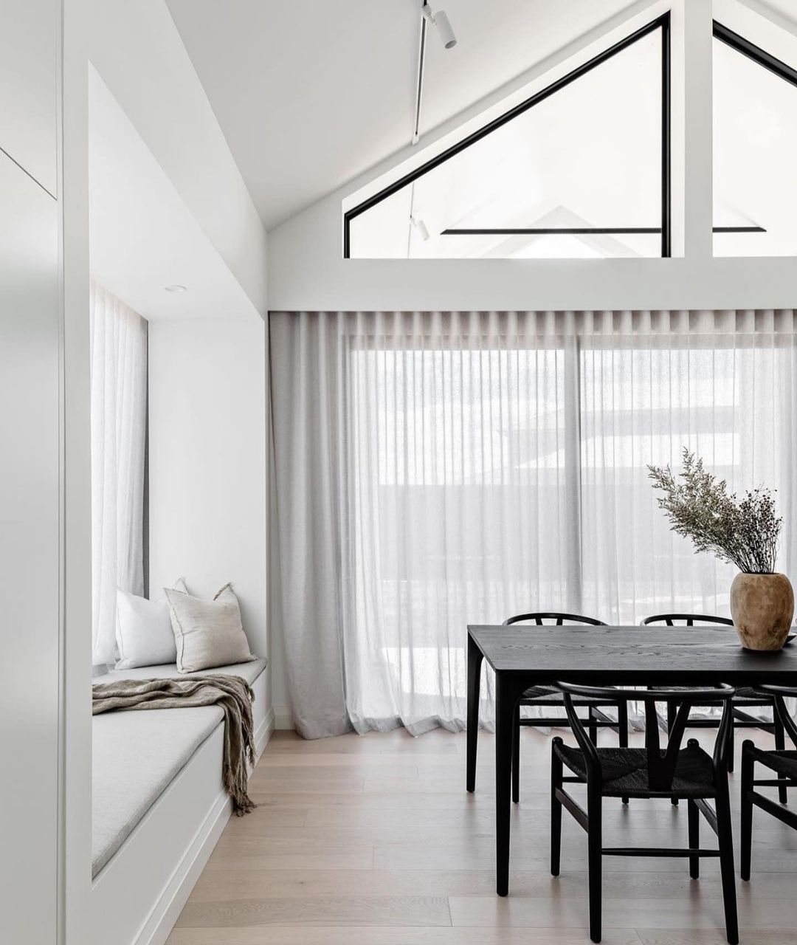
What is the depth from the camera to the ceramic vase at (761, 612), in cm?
291.4
